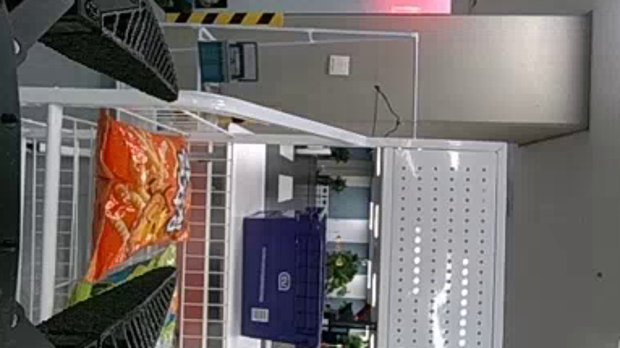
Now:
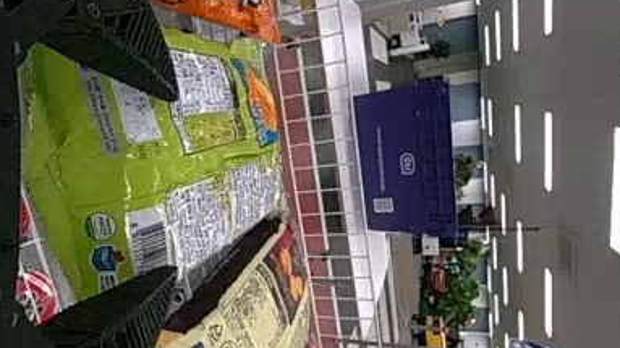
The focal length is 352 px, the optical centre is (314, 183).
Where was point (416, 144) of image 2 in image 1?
[293, 267]
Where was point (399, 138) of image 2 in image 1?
[278, 260]
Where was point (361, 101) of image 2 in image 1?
[251, 223]
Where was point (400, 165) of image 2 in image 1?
[278, 282]
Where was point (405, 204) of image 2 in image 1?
[278, 316]
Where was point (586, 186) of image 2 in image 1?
hidden
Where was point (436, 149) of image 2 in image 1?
[308, 273]
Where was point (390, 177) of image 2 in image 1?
[269, 290]
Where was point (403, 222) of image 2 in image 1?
[275, 332]
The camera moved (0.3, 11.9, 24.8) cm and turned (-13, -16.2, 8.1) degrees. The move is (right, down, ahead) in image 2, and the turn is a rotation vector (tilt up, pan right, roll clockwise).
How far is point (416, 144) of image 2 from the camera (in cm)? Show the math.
Match in image 1: (293, 267)
Lens distortion: small
Corrected for the turn = (293, 267) rotated by (13, 16.2, -8.1) degrees = (400, 181)
Parallax in y = 181 - 144 = 37 px
Pixels from centre = 181 - 183 = -2 px
Depth = (focal length * move down - pixels from centre * move ahead) / parallax = (352 * 11.9 - (-2) * 24.8) / 37 = (4188.8 - (-49.6)) / 37 = 4238.4 / 37 = 114.6 cm
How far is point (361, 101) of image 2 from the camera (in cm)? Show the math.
Match in image 1: (251, 223)
Lens distortion: small
Corrected for the turn = (251, 223) rotated by (13, 16.2, -8.1) degrees = (352, 144)
Parallax in y = 144 - 101 = 43 px
Pixels from centre = 144 - 183 = -39 px
Depth = (focal length * move down - pixels from centre * move ahead) / parallax = (352 * 11.9 - (-39) * 24.8) / 43 = (4188.8 - (-967.2)) / 43 = 5156 / 43 = 119.9 cm
